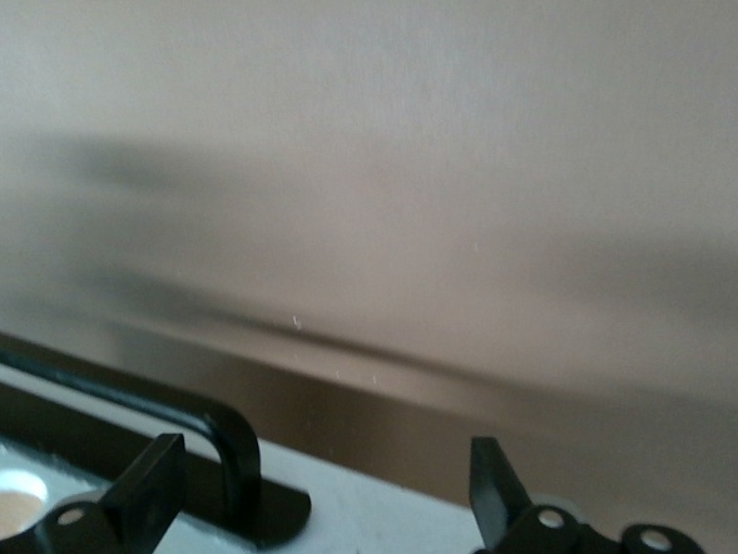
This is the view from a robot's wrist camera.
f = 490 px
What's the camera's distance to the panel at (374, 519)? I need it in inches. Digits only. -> 7.2
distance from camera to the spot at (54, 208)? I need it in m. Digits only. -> 0.375
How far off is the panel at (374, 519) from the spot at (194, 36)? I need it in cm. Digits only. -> 29.0
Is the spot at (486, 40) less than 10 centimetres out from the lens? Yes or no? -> No.
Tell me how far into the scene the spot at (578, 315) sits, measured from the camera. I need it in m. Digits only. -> 0.254
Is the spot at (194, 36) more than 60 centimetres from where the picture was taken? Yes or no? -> No.
